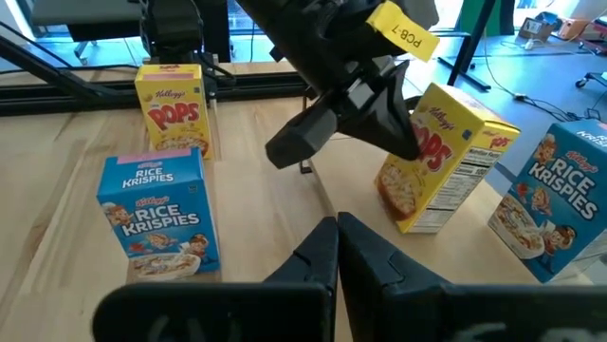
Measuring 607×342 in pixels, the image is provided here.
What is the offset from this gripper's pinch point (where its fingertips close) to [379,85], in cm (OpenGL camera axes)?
(4.5, 8.7, -13.2)

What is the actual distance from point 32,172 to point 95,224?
0.467 ft

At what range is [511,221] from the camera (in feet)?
0.94

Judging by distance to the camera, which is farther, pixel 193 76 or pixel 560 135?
pixel 193 76

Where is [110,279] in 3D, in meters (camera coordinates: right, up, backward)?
(-0.188, -0.102, -0.289)

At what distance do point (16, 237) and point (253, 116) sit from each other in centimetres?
34.3

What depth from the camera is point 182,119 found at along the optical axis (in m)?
0.39

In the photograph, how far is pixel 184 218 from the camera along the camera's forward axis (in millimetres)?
247

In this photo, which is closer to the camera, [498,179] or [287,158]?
[287,158]

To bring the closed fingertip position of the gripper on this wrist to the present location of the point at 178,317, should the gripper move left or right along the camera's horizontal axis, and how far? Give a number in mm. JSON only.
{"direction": "left", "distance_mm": 26}

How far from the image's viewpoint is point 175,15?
1.457ft

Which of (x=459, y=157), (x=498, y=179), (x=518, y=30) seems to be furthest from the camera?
(x=518, y=30)

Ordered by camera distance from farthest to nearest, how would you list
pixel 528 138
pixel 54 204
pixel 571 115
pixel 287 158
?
1. pixel 571 115
2. pixel 528 138
3. pixel 54 204
4. pixel 287 158

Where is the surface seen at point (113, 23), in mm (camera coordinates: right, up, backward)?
(-470, 356, -729)

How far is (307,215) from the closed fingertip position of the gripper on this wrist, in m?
0.26

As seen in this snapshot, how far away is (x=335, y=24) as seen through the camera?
0.695 feet

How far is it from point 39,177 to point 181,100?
210 mm

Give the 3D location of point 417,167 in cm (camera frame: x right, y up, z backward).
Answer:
(9.7, 0.4, -27.4)

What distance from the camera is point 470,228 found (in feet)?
1.02

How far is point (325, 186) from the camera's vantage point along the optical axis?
34.4cm

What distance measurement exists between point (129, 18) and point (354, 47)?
2.486 ft

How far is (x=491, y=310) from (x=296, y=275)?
1.42 inches

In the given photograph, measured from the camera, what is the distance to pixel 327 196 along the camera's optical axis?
33.5cm

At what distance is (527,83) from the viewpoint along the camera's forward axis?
304.7 cm

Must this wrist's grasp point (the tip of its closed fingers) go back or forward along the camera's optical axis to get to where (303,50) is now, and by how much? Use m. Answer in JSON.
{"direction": "forward", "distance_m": 0.110}

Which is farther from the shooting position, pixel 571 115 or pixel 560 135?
pixel 571 115

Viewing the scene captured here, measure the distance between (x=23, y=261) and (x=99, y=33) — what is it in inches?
25.67
